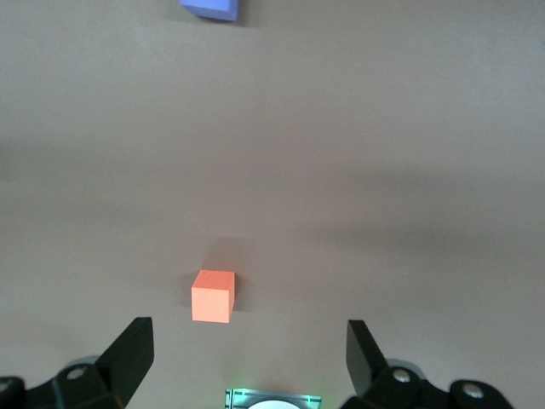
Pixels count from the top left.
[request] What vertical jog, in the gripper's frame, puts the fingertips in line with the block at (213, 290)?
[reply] You'd move 0.12 m down.
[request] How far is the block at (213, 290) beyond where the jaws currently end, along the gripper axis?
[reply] 0.35 m or so.
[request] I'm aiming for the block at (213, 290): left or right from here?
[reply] The block at (213, 290)? left.
